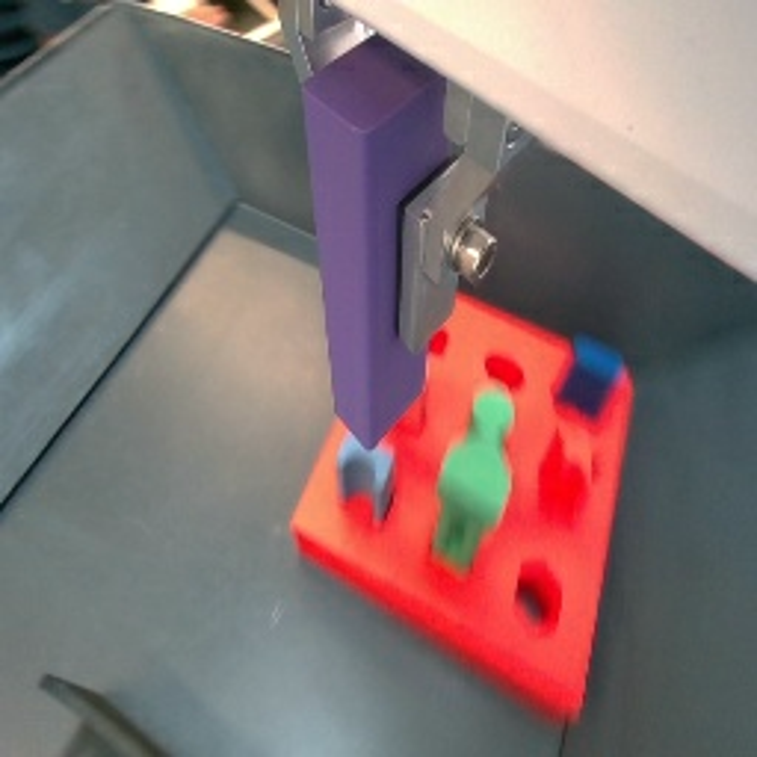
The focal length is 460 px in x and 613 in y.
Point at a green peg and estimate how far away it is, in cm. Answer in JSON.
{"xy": [474, 486], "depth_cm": 26.9}
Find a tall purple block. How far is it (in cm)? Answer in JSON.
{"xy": [374, 113], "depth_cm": 10.1}
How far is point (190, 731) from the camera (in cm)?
34.7
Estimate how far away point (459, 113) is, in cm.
9.8
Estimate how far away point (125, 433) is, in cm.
45.7
